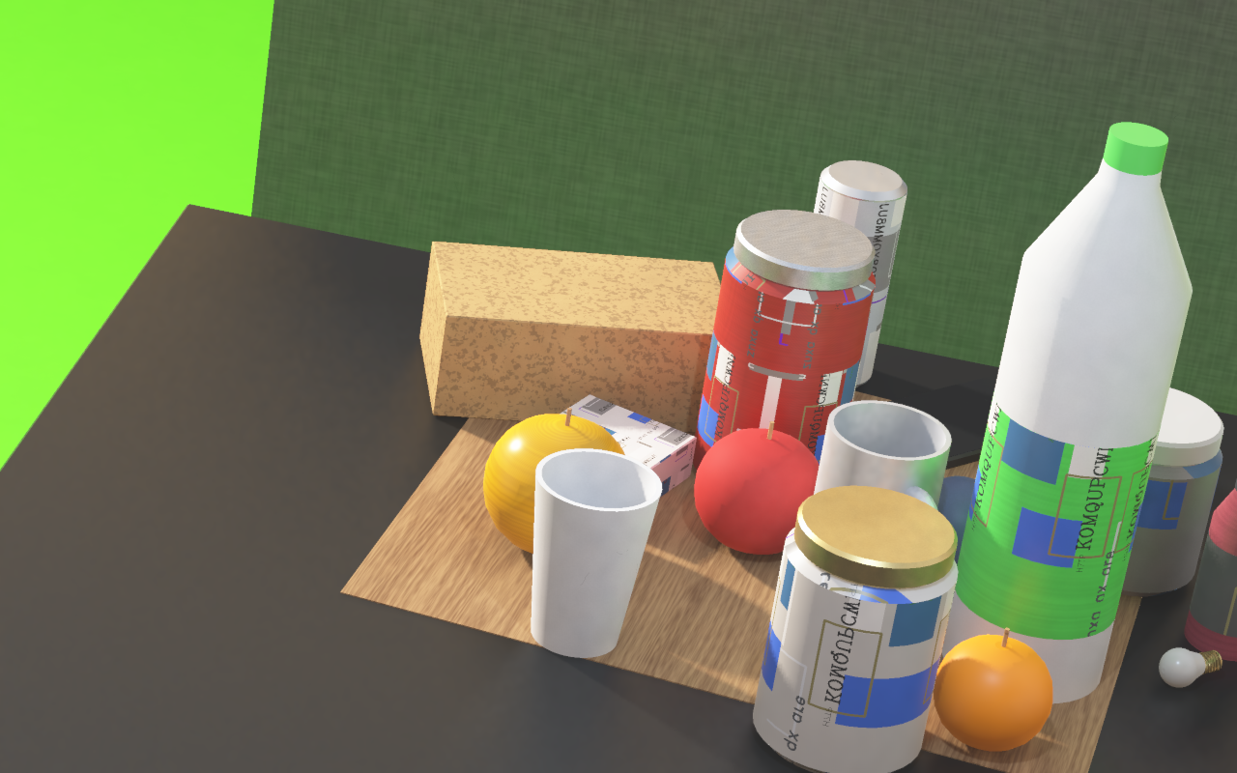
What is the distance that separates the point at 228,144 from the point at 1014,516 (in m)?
2.342

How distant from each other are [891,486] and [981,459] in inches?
1.97

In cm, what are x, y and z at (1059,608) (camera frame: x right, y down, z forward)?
(23.1, 11.6, 190.3)

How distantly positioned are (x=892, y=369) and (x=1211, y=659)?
14.51 inches

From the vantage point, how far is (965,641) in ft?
6.156

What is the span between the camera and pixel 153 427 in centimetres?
206.3

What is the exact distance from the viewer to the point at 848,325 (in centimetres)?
203.5

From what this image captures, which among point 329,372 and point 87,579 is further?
point 329,372

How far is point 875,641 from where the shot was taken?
1793 mm

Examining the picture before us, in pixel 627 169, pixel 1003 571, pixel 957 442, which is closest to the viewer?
pixel 1003 571

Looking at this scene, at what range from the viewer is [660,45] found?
8.204ft

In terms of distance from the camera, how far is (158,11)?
4440 millimetres

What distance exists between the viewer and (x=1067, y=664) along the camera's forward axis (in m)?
1.922

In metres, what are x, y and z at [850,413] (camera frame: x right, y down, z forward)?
(0.126, 0.014, 1.968)

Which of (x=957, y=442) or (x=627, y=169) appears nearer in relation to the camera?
(x=957, y=442)

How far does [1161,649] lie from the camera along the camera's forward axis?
200.2cm

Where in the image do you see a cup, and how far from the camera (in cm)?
(588, 547), 186.6 cm

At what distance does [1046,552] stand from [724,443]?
0.213 meters
